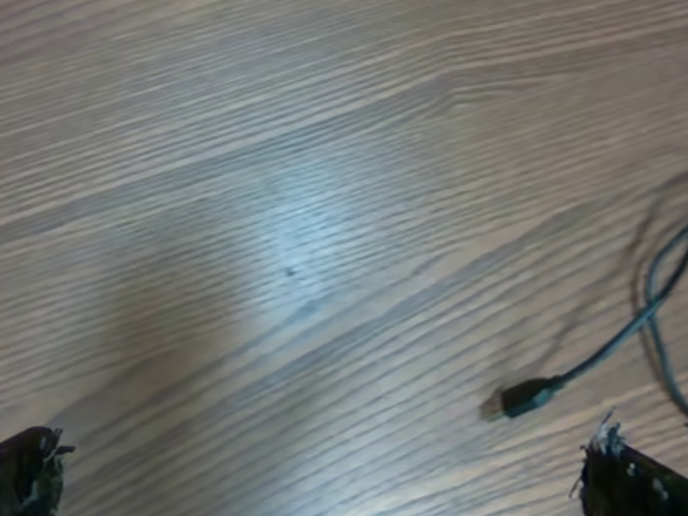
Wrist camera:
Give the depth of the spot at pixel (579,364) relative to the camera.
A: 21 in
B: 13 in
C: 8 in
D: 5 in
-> B
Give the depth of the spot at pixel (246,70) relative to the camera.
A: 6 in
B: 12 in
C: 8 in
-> B
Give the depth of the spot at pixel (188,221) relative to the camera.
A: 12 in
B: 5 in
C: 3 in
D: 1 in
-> A
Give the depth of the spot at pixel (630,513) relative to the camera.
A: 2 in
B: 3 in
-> B
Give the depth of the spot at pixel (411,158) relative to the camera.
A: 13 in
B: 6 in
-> A
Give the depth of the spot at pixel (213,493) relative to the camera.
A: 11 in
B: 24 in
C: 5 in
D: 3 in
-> A
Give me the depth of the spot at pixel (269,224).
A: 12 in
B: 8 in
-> A
